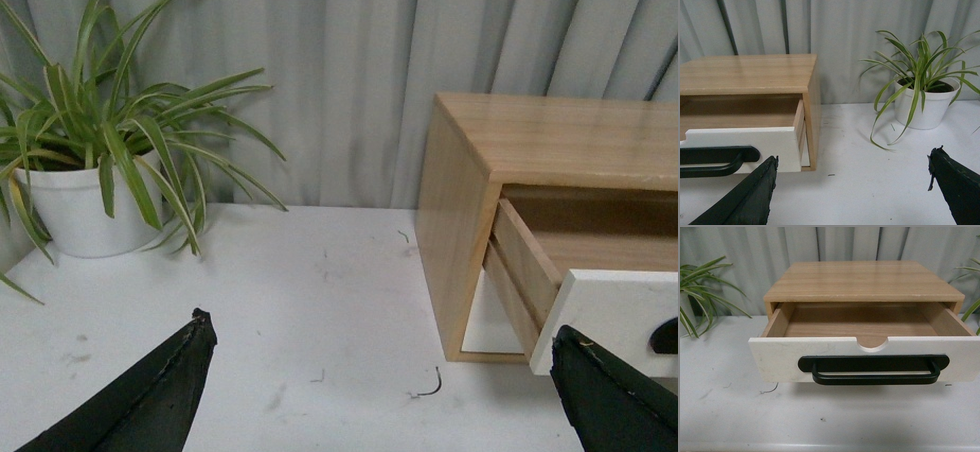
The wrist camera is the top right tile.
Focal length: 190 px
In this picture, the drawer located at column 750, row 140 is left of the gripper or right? left
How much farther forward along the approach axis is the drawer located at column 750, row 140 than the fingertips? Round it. 12 centimetres
